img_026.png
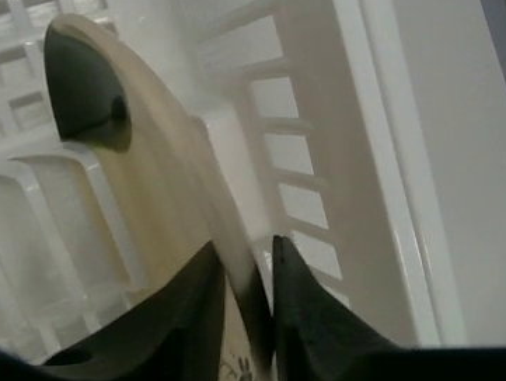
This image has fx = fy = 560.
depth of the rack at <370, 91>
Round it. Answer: 6 in
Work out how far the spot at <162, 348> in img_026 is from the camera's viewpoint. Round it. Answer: 3 in
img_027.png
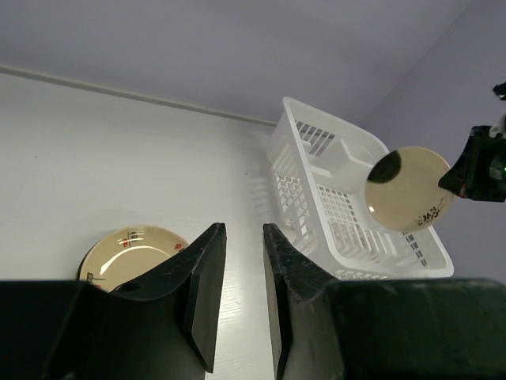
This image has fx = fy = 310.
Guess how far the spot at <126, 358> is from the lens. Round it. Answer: 2 in
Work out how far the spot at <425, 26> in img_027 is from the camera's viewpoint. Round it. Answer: 32 in
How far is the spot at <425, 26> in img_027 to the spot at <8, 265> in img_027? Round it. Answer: 40 in
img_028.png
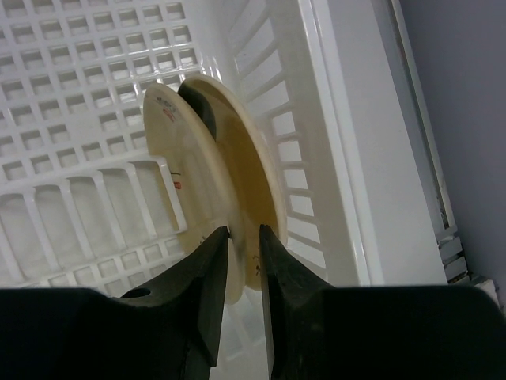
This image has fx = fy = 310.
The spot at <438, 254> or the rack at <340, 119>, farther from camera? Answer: The spot at <438, 254>
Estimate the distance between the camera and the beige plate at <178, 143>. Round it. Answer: 8 in
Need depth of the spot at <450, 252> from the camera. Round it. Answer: 16 in
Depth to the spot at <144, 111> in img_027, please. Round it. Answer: 26 in
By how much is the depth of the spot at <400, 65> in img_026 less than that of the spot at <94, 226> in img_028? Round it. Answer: 5 in
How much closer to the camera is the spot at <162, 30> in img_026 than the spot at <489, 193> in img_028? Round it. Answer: 4 in
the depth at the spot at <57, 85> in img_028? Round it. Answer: 10 in
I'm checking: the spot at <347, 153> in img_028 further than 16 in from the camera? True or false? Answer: False
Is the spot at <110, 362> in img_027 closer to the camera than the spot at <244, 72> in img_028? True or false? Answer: True
